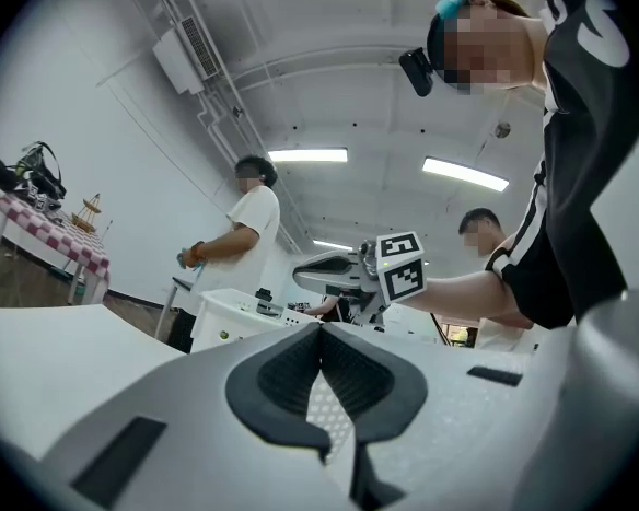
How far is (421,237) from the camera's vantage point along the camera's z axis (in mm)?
4391

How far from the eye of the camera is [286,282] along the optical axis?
5691 mm

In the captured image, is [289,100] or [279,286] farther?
[279,286]

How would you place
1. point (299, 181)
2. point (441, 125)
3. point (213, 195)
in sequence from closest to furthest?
point (441, 125) < point (213, 195) < point (299, 181)

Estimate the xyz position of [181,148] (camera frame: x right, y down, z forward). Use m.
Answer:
(-2.132, -1.605, 1.781)

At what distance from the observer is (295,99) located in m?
1.875

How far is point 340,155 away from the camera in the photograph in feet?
6.098

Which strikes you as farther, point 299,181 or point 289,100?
point 299,181

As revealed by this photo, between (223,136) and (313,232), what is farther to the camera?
(313,232)

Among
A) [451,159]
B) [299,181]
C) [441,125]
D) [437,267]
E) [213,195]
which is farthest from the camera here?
[437,267]

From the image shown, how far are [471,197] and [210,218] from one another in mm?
5134

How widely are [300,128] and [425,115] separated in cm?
199.6

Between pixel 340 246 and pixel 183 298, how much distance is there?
3.975 meters

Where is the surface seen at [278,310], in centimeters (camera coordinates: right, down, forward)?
(-12.0, 16.2, 47.0)

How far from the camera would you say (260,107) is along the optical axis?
2094 mm

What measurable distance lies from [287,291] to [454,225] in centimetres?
534.7

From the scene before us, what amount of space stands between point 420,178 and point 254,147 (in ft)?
10.431

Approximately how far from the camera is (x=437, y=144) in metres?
1.898

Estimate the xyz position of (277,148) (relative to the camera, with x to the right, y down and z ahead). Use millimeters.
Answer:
(-871, -2190, 2935)

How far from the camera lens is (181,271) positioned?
240.8 centimetres

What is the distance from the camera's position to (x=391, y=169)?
8.797 ft

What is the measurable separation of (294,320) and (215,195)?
126.82 inches

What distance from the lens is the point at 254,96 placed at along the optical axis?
1902mm
